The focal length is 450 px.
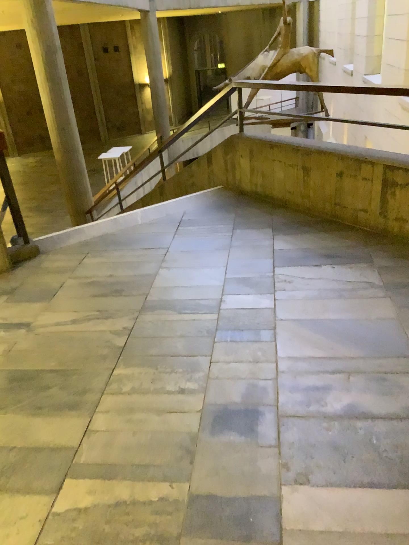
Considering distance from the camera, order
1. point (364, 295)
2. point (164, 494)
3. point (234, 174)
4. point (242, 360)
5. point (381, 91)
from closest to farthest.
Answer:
point (164, 494) < point (242, 360) < point (364, 295) < point (381, 91) < point (234, 174)

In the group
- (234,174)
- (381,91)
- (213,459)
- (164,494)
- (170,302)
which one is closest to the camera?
(164,494)

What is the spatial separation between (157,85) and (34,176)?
54.0 inches

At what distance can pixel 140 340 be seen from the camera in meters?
2.32

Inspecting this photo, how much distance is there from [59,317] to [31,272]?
74cm

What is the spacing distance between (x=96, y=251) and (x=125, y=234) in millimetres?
340

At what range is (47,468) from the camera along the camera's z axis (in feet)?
5.44

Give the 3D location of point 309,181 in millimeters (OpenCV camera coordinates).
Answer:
(830, -675, 3572)

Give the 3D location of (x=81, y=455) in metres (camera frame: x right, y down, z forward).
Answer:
(-0.46, 0.71, 1.69)

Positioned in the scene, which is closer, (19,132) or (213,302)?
(213,302)

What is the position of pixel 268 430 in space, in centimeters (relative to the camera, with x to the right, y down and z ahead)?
(25, 62, 172)

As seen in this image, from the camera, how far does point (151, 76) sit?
3.92 metres

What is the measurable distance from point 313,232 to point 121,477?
2.29m

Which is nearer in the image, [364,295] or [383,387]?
[383,387]

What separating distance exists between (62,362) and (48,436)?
0.48m

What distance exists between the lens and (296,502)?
1.44 meters

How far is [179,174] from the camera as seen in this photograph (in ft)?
16.2

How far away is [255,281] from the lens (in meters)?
2.76

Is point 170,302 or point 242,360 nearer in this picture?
point 242,360

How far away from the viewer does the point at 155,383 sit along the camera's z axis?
202cm

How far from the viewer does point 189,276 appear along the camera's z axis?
2895 mm

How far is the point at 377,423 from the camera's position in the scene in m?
1.69

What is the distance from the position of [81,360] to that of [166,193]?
8.41ft
